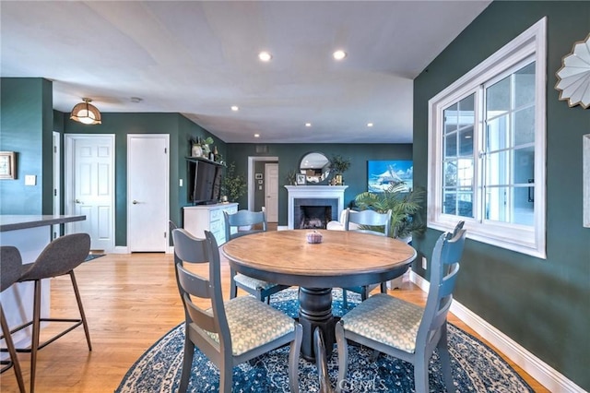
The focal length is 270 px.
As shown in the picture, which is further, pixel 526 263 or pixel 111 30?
pixel 111 30

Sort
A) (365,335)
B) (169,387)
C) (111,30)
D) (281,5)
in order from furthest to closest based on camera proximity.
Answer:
(111,30), (281,5), (169,387), (365,335)

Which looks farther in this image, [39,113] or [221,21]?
[39,113]

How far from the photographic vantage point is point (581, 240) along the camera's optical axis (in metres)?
1.29

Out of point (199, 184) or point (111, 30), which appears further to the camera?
point (199, 184)

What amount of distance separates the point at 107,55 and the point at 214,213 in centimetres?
294

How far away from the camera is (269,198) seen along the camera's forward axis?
8.98m

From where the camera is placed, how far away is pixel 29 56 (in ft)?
8.53

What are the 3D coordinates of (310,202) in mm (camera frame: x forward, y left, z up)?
(7066, -404, -159)

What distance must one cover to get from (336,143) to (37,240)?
6.53 m

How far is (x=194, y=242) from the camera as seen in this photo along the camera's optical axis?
3.43 feet

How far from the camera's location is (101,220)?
4.59 metres

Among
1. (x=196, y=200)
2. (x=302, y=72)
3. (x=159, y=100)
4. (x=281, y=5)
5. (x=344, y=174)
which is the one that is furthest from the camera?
(x=344, y=174)

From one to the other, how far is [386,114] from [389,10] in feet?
9.61

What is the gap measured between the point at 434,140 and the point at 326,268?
2268 mm

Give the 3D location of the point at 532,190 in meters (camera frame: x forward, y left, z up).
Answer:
(1.70, -1.52, 0.04)

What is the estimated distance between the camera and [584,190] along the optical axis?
50.1 inches

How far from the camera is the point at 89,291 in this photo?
2.86 meters

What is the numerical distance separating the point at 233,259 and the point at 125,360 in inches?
45.1

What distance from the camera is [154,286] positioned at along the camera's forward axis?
3.03 metres

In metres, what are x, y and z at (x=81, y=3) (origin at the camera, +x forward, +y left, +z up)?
(1.86, 1.49, 1.35)

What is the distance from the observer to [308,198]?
7055 mm

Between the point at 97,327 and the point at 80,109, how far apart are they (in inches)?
110
